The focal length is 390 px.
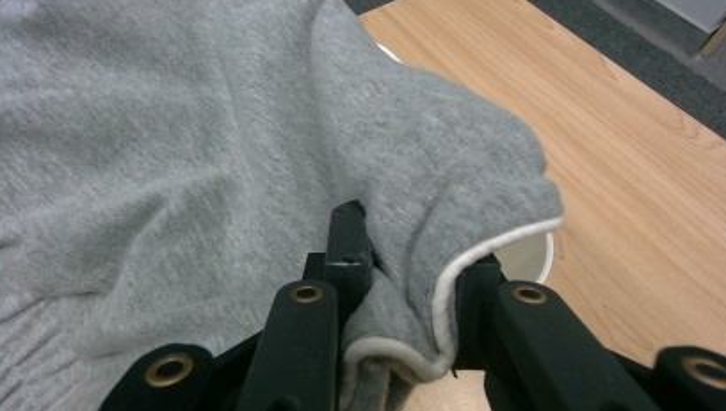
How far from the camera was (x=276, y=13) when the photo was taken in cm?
14.8

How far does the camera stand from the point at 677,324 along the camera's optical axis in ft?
0.82

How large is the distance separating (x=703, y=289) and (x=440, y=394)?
194 mm

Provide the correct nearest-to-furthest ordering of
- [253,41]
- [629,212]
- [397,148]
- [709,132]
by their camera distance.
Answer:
1. [397,148]
2. [253,41]
3. [629,212]
4. [709,132]

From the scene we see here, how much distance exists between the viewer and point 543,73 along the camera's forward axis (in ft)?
1.19

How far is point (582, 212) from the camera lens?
0.958 feet

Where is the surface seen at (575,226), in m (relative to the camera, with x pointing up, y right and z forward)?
(-0.016, 0.158, 0.286)

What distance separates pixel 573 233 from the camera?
28.4 centimetres

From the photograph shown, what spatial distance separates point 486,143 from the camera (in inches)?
3.43

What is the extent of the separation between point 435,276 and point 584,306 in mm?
231

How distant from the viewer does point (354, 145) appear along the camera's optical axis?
0.329 ft

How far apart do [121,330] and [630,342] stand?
281 millimetres

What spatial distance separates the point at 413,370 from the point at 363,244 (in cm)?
2.8

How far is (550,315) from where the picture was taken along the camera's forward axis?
6.4 cm

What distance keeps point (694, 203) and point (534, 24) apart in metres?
0.23

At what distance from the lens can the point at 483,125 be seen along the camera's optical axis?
9.0cm

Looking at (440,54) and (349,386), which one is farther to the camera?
(440,54)

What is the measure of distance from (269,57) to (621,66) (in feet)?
4.57

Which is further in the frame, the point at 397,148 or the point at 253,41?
the point at 253,41

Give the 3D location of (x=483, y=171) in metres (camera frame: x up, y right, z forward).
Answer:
(0.007, 0.026, 0.083)

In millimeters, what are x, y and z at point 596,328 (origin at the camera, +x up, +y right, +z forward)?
(-80, 152, 251)

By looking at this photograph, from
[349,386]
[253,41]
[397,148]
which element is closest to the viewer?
[349,386]

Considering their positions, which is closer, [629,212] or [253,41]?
[253,41]
